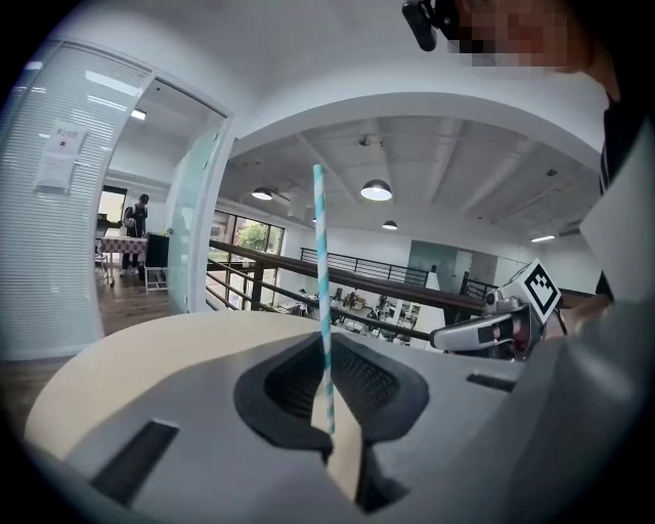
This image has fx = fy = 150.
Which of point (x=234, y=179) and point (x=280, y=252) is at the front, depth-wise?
point (x=234, y=179)
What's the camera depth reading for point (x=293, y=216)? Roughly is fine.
4.7 m
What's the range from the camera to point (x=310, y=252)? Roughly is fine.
7.9 m
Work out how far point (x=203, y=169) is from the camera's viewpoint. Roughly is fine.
1.2 m
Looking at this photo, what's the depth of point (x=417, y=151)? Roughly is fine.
2.9 m
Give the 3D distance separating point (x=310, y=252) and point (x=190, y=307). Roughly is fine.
6.7 m
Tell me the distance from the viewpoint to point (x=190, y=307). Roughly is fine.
1.3 m
